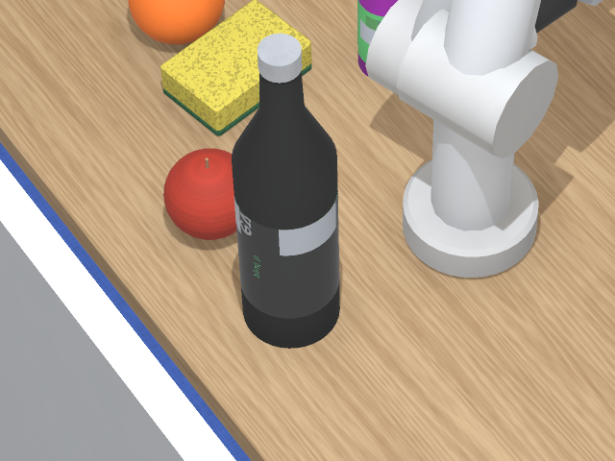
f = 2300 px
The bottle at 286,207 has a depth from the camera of 1.63 m.
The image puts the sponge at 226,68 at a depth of 1.90 m.
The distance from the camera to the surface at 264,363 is 1.76 m.
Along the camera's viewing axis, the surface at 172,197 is 1.80 m out.
